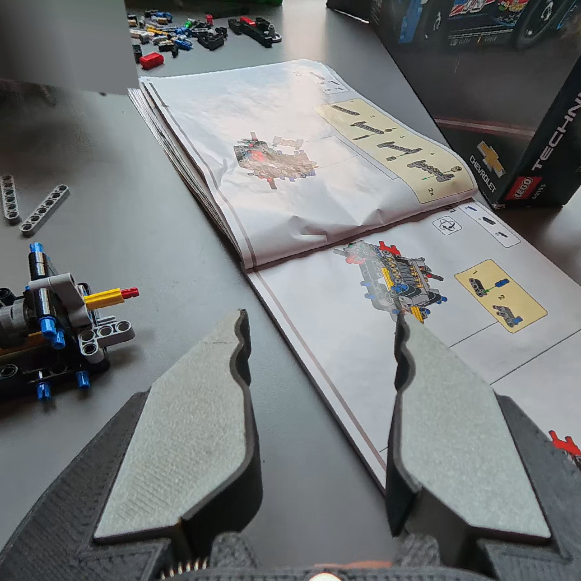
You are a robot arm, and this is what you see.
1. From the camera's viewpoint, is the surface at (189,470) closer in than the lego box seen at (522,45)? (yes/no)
Yes.
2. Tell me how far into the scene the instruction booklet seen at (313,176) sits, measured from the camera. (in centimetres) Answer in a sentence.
The z-distance from the camera to the instruction booklet seen at (313,176) is 28.9 cm.
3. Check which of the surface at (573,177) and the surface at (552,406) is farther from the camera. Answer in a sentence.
Between the surface at (552,406) and the surface at (573,177), the one that lies farther from the camera is the surface at (573,177).
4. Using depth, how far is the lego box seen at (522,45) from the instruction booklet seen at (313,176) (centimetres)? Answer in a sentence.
Measured in 3D, the distance from the lego box seen at (522,45) to the instruction booklet seen at (313,176) is 16.2 cm.
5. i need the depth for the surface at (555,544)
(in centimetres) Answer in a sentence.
Relative to the camera, the surface at (555,544) sits at a depth of 5.0 cm.
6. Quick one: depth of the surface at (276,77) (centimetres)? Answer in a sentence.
The distance between the lens and the surface at (276,77) is 41.1 cm.
